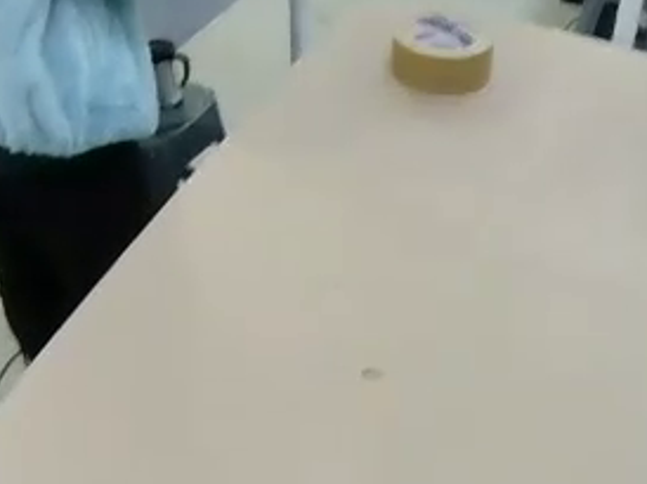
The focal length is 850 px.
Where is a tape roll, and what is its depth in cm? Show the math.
Position in the image: (442, 57)
Endpoints: (393, 54), (492, 54)
Size in the image = 492 - 393 = 99 px
Physical size ≈ 10.3 cm
Depth = focal length × physical size / size in the image = 850 × 10.3 / 99 = 88.4 cm
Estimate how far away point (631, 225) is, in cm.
74.1
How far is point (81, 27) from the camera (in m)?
0.82
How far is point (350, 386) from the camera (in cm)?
61.4
